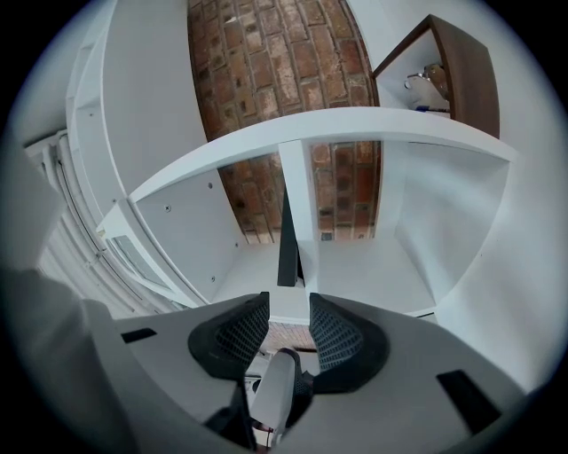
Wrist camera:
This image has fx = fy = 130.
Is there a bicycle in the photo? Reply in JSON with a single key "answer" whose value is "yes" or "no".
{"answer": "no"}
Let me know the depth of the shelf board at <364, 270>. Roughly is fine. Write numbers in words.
Twenty-six centimetres.
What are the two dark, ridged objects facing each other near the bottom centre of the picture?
They are the fingers of the gripper.
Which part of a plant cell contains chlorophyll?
Chlorophyll is found in the chloroplasts.
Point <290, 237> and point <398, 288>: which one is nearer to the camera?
Point <290, 237>.
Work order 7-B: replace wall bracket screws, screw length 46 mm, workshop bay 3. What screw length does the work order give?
The work order gives a screw length of 46 mm.
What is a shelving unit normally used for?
Storing and displaying items
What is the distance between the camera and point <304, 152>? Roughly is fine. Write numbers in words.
Eight centimetres.
